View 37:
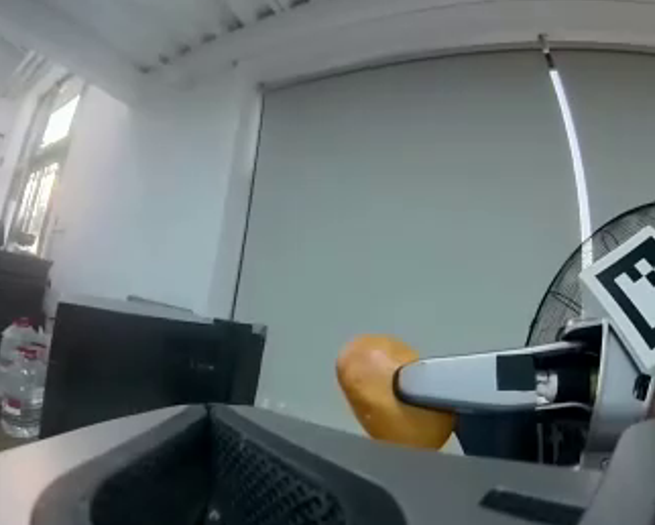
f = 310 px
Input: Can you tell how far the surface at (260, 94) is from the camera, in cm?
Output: around 220.6 centimeters
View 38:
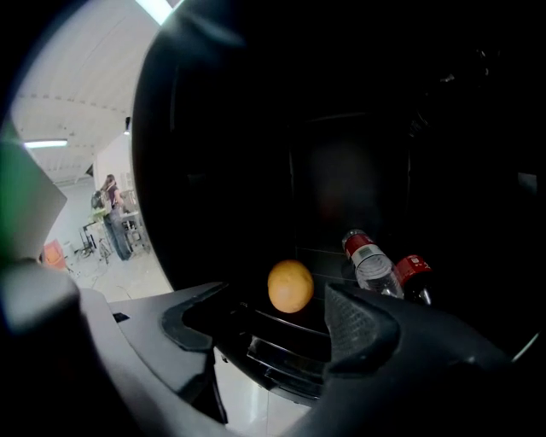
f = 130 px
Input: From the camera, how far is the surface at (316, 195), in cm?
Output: around 32.1 centimeters
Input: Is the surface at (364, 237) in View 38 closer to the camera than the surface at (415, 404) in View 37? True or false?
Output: false
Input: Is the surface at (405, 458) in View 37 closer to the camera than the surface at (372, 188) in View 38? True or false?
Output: true
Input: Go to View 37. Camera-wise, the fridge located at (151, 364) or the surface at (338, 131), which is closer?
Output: the fridge located at (151, 364)
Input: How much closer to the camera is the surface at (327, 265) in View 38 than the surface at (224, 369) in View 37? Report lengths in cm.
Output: 28.5 centimeters
